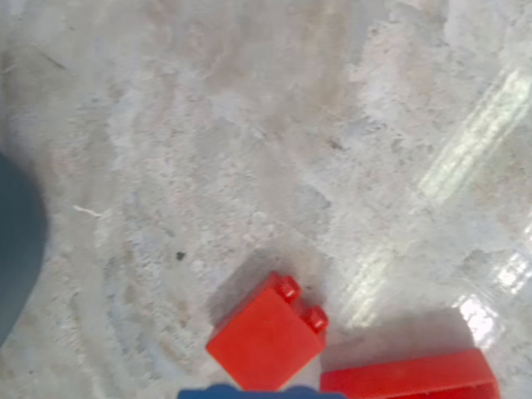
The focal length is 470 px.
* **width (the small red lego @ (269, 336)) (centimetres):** 4.1
